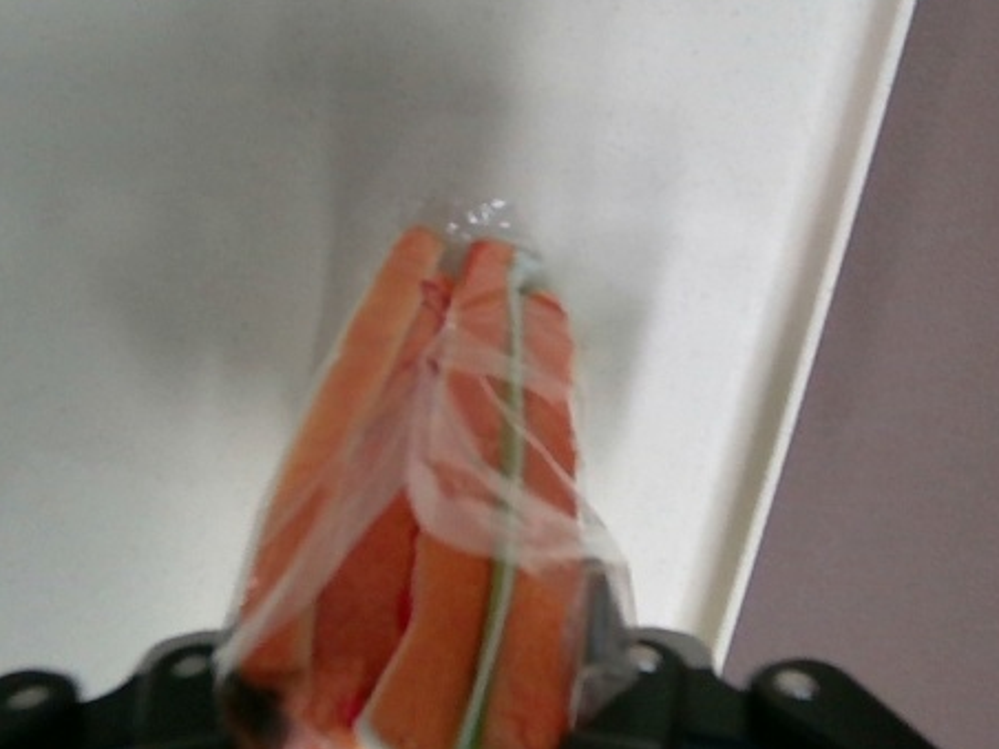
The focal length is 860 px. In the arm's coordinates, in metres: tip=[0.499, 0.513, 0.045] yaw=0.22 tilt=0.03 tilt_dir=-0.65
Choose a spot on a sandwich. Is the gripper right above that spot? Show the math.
Sandwich: at (447, 509)
Spot straight below the gripper: (454, 475)
Error right in the image: about 0.003 m
Error up in the image: about 0.028 m (measured parallel to the ground, though from here the point appears below the landing spot)
Image right, in the arm's axes = (cos(yaw), sin(yaw)) = (cos(0.22), sin(0.22)) = (0.976, 0.218)
Image up, in the arm's axes = (-sin(yaw), cos(yaw)) = (-0.218, 0.976)
Move = error right * image right + error up * image up = 0.003 * (0.976, 0.218) + 0.028 * (-0.218, 0.976) = (-0.003, 0.028) m
Target = tip + move = (0.499, 0.513) + (-0.003, 0.028) = (0.496, 0.541) m
Distance to move = sqrt((-0.003)^2 + 0.028^2) = 0.028 m
Lined up (within 0.02 m)? 0.028 >= 0.02, so no
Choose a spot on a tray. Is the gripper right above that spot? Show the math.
Tray: at (116, 87)
Spot straight below the gripper: (454, 475)
Error right in the image: about -0.073 m
Error up in the image: about 0.093 m
Image right, in the arm's axes = (cos(yaw), sin(yaw)) = (cos(0.22), sin(0.22)) = (0.976, 0.218)
Image up, in the arm's axes = (-sin(yaw), cos(yaw)) = (-0.218, 0.976)
Move = error right * image right + error up * image up = -0.073 * (0.976, 0.218) + 0.093 * (-0.218, 0.976) = (-0.092, 0.075) m
Target = tip + move = (0.499, 0.513) + (-0.092, 0.075) = (0.407, 0.588) m
Distance to move = sqrt((-0.092)^2 + 0.075^2) = 0.119 m
Lined up (within 0.02 m)? 0.119 >= 0.02, so no
